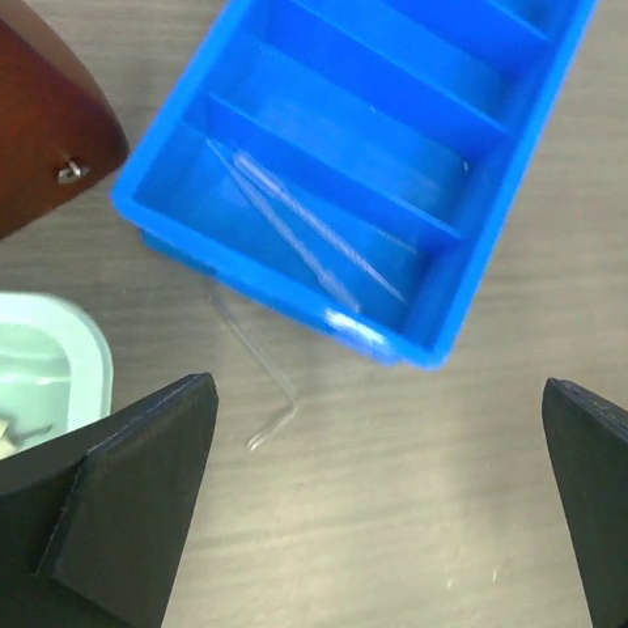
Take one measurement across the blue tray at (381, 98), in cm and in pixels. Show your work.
Real span ≈ 19.7 cm
Opposite edges: (195, 58), (515, 191)
Apparent span = √((515 − 195)² + (191 − 58)²) = 347 px
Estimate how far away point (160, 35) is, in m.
0.38
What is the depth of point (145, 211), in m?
0.29
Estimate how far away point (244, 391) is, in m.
0.37
